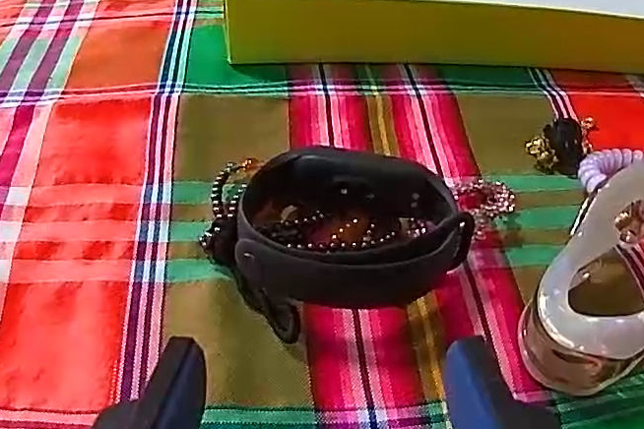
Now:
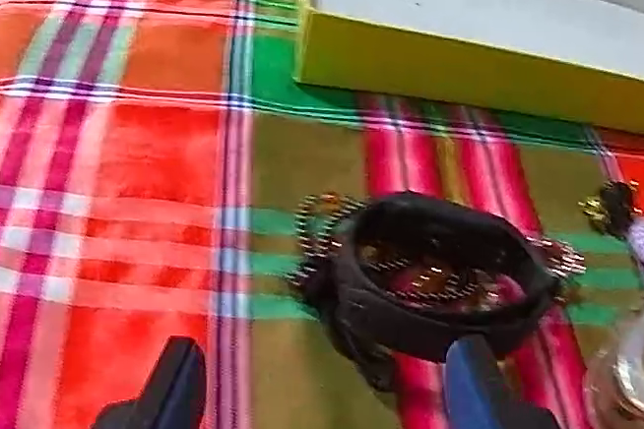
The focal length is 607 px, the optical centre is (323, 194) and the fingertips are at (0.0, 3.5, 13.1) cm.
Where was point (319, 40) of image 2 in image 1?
[242, 19]
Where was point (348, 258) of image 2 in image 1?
[242, 214]
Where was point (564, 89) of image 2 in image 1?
[515, 34]
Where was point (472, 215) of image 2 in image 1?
[390, 164]
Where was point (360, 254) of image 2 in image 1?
[276, 212]
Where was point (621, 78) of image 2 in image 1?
[578, 14]
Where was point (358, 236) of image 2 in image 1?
[265, 194]
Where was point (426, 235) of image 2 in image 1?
[336, 187]
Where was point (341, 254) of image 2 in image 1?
[238, 211]
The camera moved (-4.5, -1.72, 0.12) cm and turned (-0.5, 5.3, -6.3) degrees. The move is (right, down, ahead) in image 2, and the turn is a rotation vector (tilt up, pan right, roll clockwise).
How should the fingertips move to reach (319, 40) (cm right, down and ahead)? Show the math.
In image 1: (242, 19)
Lens distortion: small
With the camera's turn undone = (242, 19) rotated by (0.5, -5.3, 6.3) degrees = (204, -1)
Shift in x = 204 - 319 = -115 px
Pixels from centre = 204 - 323 = -119 px
Depth = (focal length × move right - pixels from centre × move ahead) / shift = (607 × (-4.5) - (-119) × 0.12) / (-115) = (-2731.5 - (-14.28)) / (-115) = -2717.22 / (-115) = 23.6 cm
Right of the camera = (x - centre x) × depth / focal length = (319 - 323) × 23.6 / 607 = -0.2 cm
Down from the camera = (y - centre y) × depth / focal length = (40 - 194) × 23.6 / 607 = -6.0 cm
From the fingertips = (right, down, depth) - fingertips = (-0.2, -6.0, 23.6) - (0.0, 3.5, 13.1) = (-0.2, -9.5, 10.5) cm
Between the fingers? no
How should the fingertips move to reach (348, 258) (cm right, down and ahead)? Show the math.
In image 1: (242, 214)
Lens distortion: small
With the camera's turn undone = (242, 214) rotated by (0.5, -5.3, 6.3) degrees = (183, 197)
Shift in x = 183 - 348 = -165 px
Pixels from centre = 183 - 323 = -140 px
Depth = (focal length × move right - pixels from centre × move ahead) / shift = (607 × (-4.5) - (-140) × 0.12) / (-165) = (-2731.5 - (-16.8)) / (-165) = -2714.7 / (-165) = 16.5 cm
Right of the camera = (x - centre x) × depth / focal length = (348 - 323) × 16.5 / 607 = 0.7 cm
Down from the camera = (y - centre y) × depth / focal length = (258 - 194) × 16.5 / 607 = 1.7 cm
From the fingertips = (right, down, depth) - fingertips = (0.7, 1.7, 16.5) - (0.0, 3.5, 13.1) = (0.7, -1.8, 3.4) cm
Between the fingers? no
